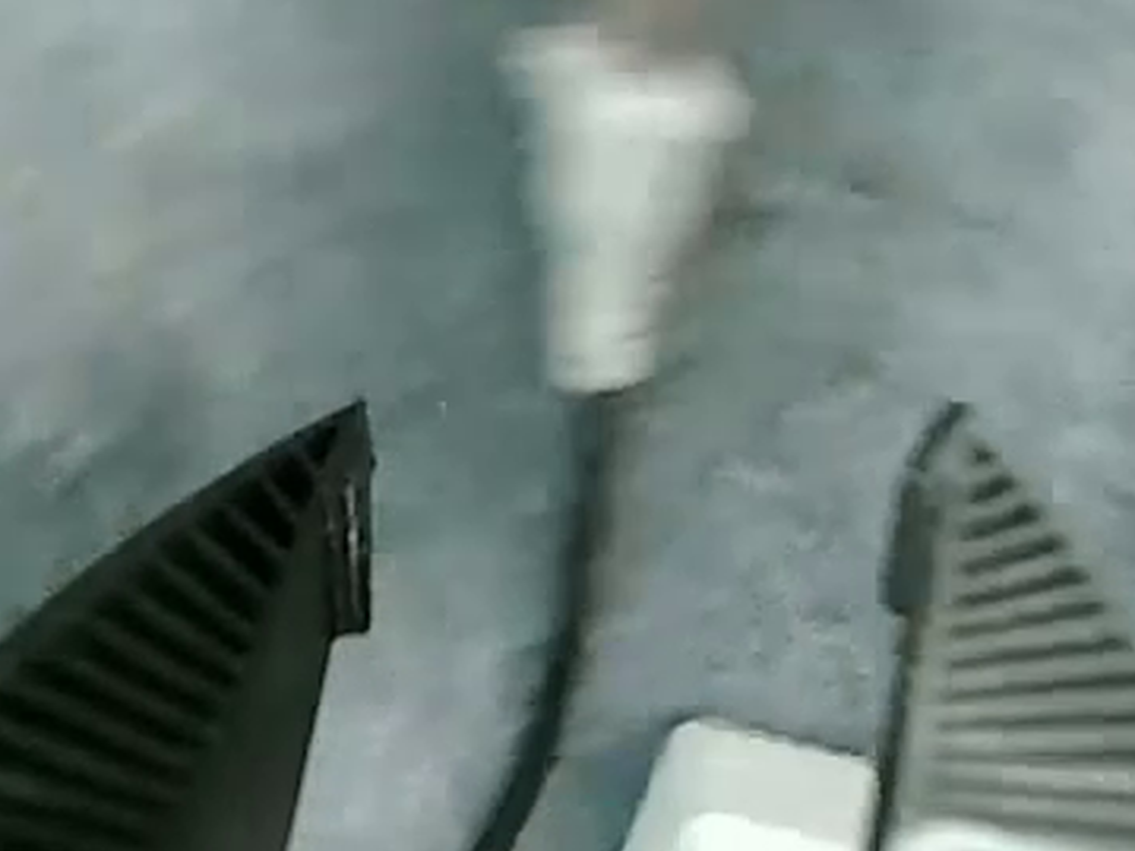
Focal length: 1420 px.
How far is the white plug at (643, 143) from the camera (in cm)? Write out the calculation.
Real span ≈ 2.4 cm
Edges: (531, 158), (745, 130)
Apparent span = sqrt((745 - 531)^2 + (158 - 130)^2) = 216 px
Depth = focal length * real span / apparent span = 1420 * 2.4 / 216 = 15.8 cm
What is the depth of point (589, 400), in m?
0.17
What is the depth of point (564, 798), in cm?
19.7
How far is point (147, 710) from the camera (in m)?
0.09
